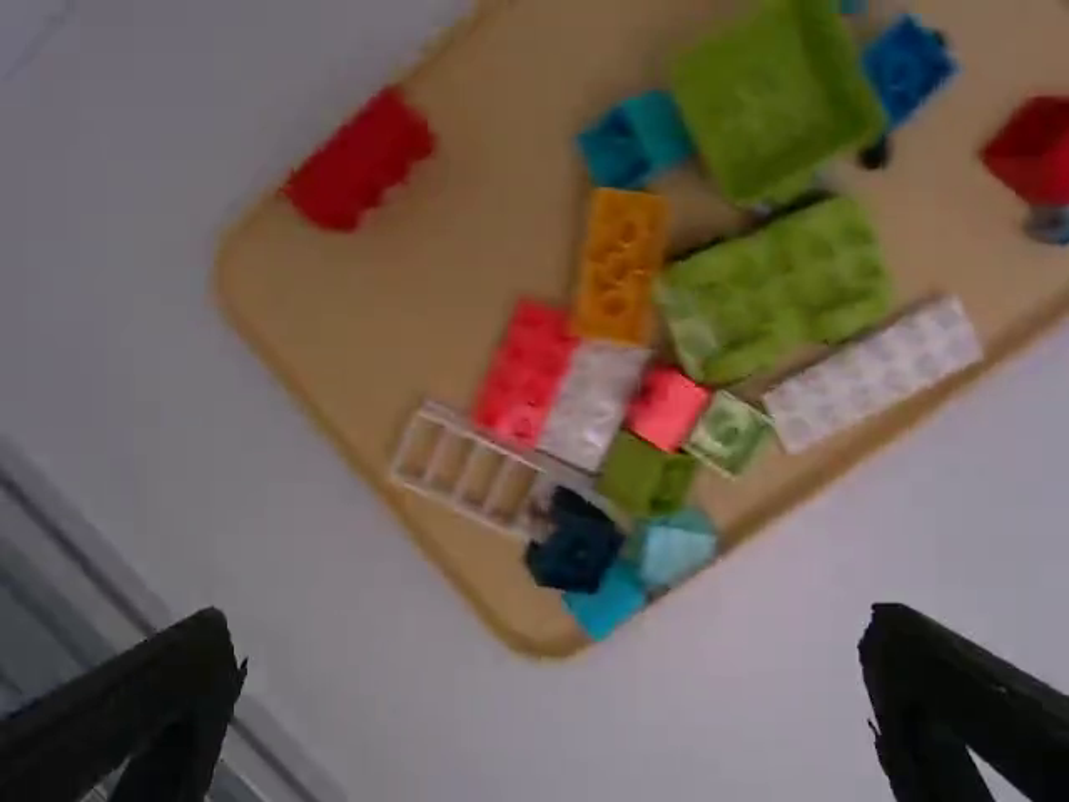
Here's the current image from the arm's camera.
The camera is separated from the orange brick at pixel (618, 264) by 28.2 centimeters.
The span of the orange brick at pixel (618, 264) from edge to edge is 3.3 centimeters.
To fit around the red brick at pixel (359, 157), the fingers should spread 3.1 centimeters.
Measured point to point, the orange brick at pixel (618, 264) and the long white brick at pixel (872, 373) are 12.8 centimeters apart.
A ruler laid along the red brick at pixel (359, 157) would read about 6.7 centimeters.
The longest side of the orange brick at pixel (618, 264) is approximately 6.4 centimeters.
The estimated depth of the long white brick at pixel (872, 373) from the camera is 29.7 centimeters.
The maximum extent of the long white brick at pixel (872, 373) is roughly 9.9 centimeters.
